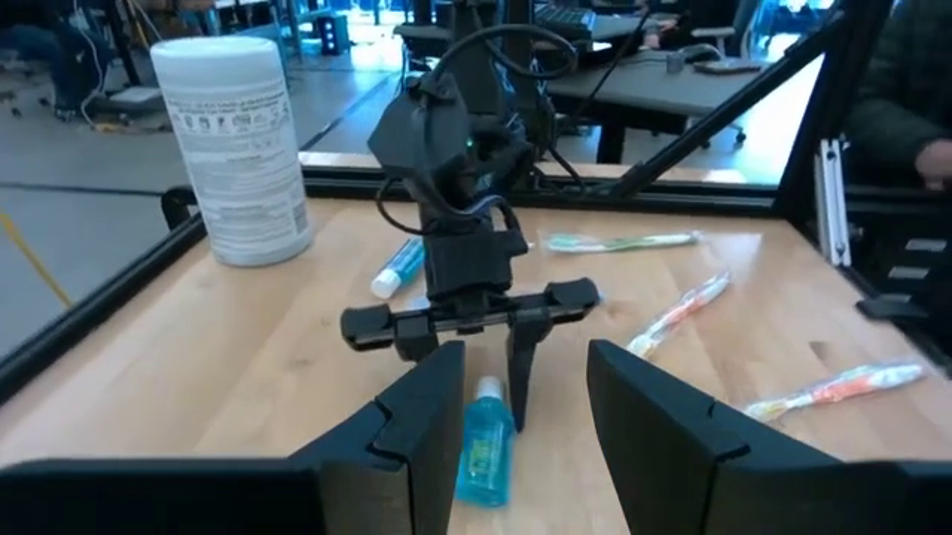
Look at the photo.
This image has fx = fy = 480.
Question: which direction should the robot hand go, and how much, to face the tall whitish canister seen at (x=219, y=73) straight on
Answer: left 23.4 centimeters, up 7.6 centimeters

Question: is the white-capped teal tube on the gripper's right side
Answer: no

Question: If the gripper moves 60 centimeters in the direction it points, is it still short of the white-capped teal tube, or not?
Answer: no

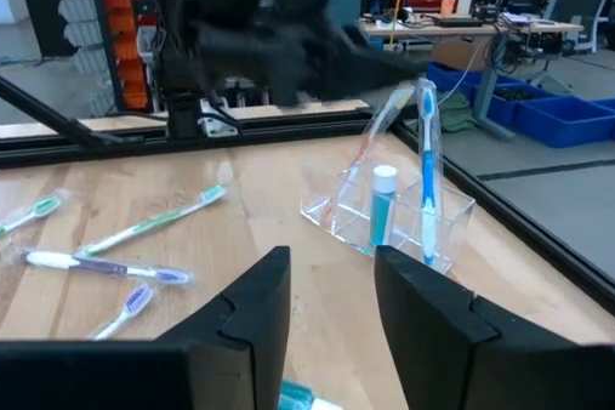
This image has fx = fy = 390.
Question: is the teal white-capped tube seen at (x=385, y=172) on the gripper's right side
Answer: yes

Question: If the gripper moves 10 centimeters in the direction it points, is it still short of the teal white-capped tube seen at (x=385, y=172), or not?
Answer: yes

